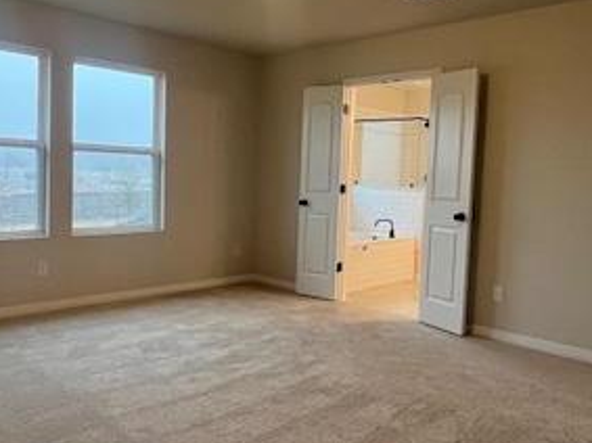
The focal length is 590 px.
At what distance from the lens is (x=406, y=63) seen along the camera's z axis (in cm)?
495

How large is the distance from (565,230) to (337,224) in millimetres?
2099

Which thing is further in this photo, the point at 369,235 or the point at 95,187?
the point at 369,235

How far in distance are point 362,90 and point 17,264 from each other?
4.73m

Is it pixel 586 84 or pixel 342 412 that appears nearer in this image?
pixel 342 412

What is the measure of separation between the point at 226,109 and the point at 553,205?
10.7ft

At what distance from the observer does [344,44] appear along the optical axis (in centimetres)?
544

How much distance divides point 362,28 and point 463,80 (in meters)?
1.02

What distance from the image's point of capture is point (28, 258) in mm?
4627

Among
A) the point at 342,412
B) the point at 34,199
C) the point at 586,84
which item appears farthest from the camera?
the point at 34,199

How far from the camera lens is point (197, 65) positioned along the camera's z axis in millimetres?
5640

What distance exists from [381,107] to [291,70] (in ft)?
7.70

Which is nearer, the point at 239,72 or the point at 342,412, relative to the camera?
the point at 342,412

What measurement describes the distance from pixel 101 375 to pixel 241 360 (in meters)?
0.84

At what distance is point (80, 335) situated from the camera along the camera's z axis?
4.10 m

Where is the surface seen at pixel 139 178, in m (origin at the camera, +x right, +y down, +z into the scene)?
(-1.45, -0.41, 5.42)

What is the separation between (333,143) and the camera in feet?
18.1

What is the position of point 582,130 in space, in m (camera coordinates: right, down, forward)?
(1.95, -0.62, 3.97)

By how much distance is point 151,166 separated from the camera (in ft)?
18.1

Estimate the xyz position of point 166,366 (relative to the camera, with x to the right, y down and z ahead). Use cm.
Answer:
(-78, 87, 353)

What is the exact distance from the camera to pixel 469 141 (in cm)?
442

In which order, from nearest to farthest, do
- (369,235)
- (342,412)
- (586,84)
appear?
(342,412), (586,84), (369,235)

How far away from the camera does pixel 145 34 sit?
17.1 feet
